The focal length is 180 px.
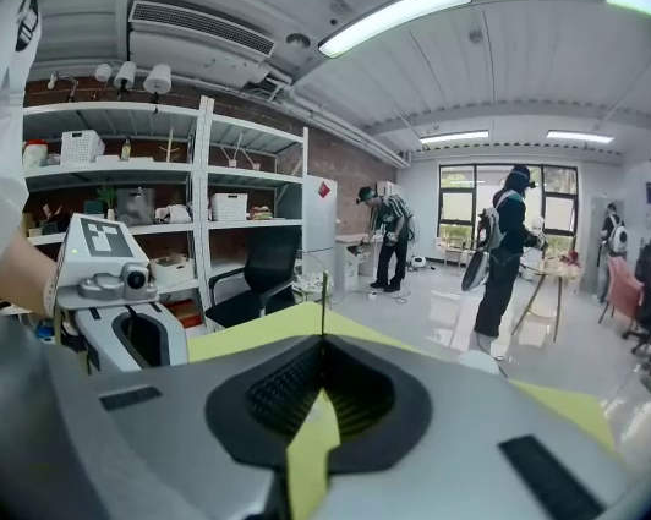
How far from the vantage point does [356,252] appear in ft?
8.525

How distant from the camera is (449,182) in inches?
149.36

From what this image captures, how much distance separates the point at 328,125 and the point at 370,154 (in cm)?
160.0

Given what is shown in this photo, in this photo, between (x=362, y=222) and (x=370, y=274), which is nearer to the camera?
(x=370, y=274)

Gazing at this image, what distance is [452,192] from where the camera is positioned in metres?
3.806

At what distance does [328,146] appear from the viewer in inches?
104.17

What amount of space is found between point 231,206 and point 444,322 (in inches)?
92.63

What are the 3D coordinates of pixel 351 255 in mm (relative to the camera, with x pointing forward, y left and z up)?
(2539, -365, 66)

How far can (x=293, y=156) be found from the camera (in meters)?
2.225

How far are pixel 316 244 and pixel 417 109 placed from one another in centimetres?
268.6

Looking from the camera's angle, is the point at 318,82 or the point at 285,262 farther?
the point at 318,82

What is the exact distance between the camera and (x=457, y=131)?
2591 millimetres

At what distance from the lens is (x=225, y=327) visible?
1.016 m

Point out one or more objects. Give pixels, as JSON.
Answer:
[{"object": "spoon", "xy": [323, 301]}]

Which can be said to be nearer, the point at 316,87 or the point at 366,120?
the point at 316,87

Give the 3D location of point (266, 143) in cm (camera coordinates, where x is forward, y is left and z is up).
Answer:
(162.0, 61.1, 118.5)

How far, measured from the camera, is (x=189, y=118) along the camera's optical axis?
92.2 centimetres

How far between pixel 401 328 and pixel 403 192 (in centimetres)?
386.8
